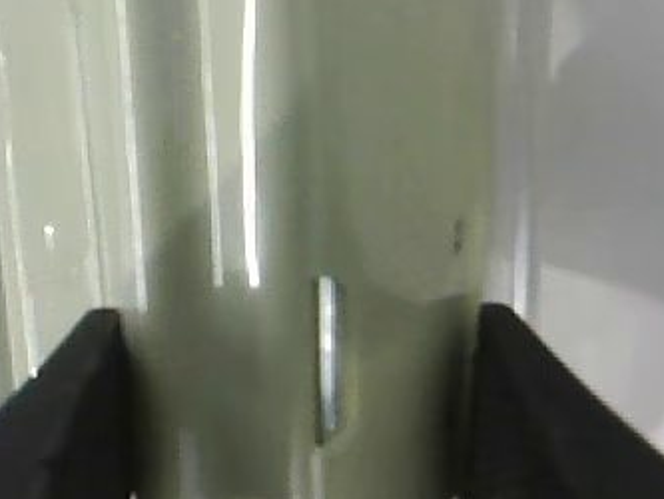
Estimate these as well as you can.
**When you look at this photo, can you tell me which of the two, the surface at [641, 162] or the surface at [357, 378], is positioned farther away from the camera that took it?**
The surface at [641, 162] lies farther out.

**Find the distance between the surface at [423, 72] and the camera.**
Looks like 9.4cm.

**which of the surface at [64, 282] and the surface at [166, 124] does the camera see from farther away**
The surface at [64, 282] lies farther out.

